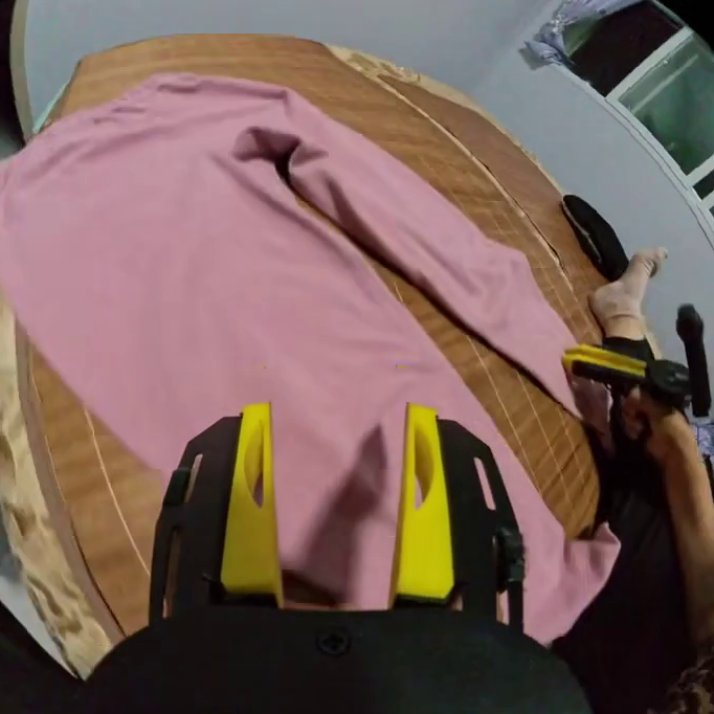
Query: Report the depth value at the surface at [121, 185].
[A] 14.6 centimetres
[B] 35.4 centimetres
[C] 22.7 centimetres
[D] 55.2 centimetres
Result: C
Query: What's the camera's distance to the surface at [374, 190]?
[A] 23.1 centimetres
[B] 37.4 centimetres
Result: B
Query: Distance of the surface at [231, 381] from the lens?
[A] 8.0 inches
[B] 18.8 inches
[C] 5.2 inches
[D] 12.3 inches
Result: A
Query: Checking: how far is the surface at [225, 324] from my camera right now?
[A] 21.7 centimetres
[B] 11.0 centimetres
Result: A
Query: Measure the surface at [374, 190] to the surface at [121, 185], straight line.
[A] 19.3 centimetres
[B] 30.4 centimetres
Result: B
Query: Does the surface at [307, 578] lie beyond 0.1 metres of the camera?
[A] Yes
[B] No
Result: A
